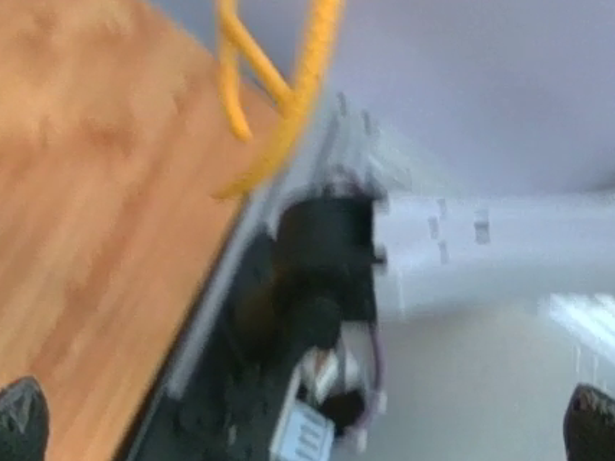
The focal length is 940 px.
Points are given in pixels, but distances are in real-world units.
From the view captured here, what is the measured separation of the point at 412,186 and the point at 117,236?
33.5 centimetres

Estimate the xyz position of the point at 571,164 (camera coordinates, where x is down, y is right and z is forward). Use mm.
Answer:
(-60, 247, 882)

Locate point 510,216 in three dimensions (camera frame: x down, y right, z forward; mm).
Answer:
(-8, 126, 580)

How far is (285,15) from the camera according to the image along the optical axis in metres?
0.84

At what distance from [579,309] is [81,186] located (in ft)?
1.78

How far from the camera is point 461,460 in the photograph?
0.75 meters

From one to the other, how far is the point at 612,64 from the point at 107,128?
0.42 meters

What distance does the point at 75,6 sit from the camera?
760 millimetres

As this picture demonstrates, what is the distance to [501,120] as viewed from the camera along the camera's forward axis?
2.851 ft

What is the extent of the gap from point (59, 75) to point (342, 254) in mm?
285

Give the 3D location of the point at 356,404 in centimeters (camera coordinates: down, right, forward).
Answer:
(13.3, 3.7, 70.5)

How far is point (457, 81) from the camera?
0.85m

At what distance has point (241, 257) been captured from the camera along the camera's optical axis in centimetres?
72.3

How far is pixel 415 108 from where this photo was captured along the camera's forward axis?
0.88m

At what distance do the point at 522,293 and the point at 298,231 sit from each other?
14.4cm

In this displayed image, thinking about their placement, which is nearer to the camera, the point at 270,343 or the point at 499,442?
the point at 270,343

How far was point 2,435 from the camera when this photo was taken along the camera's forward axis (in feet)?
0.41

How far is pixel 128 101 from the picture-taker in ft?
2.43

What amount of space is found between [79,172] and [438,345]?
1.104ft
